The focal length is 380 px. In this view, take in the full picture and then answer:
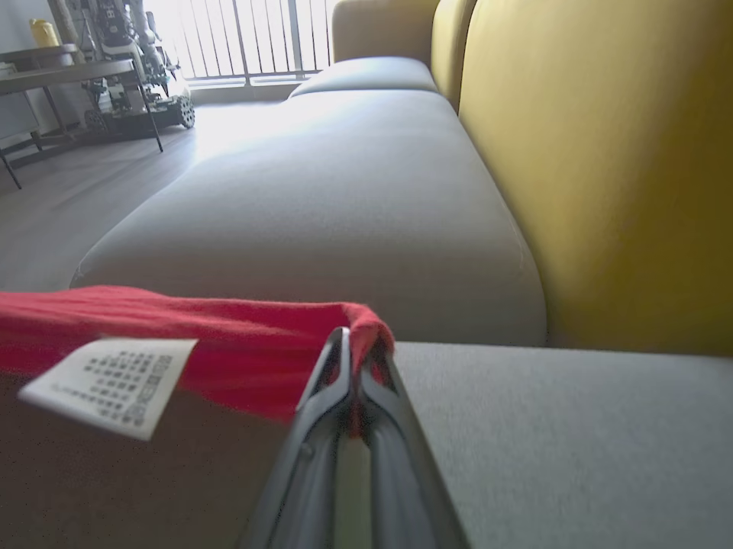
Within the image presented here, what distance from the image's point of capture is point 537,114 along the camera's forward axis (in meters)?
0.48

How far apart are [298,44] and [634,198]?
312.0cm

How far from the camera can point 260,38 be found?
280.3cm

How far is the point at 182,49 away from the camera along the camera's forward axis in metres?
2.84

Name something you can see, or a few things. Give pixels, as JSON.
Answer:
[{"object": "small printed label", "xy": [108, 384]}]

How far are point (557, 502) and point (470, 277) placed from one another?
25.1 centimetres

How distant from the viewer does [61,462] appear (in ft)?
0.66

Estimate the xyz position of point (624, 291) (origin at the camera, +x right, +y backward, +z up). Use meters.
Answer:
(0.216, -0.324, -0.014)

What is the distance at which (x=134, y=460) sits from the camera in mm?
202

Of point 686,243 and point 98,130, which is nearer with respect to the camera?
point 686,243

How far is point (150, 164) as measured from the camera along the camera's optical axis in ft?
5.80

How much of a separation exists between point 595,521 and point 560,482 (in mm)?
21

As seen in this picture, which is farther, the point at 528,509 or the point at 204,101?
the point at 204,101

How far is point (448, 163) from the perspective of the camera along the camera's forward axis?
650mm

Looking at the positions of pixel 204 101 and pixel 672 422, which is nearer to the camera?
pixel 672 422

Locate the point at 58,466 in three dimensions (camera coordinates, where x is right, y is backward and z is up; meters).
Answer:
(-0.172, -0.198, -0.108)

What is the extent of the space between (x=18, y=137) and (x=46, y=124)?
22.0 cm

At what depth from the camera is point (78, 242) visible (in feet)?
3.89
